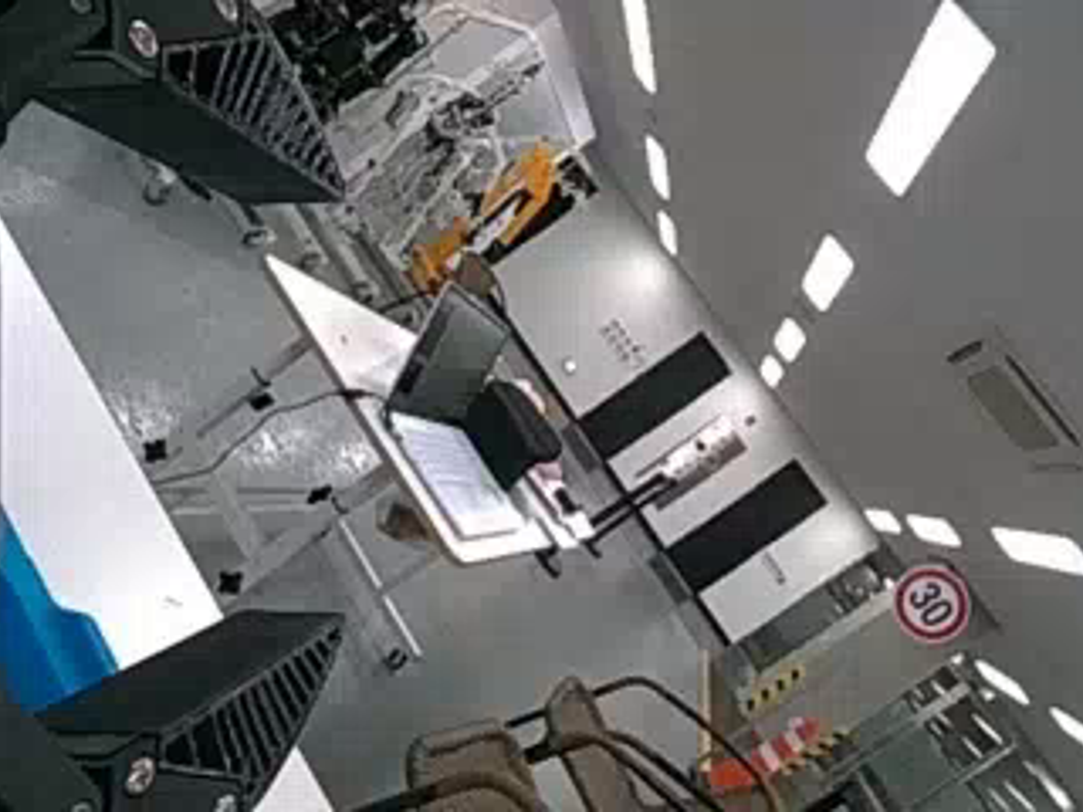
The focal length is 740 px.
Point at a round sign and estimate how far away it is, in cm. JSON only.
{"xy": [932, 600], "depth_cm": 449.0}
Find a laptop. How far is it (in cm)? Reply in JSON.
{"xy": [455, 353], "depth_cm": 130.4}
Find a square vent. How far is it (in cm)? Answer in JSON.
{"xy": [1006, 394], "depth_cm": 393.6}
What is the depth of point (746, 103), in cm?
471.3
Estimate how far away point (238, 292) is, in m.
2.90
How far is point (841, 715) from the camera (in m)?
7.35
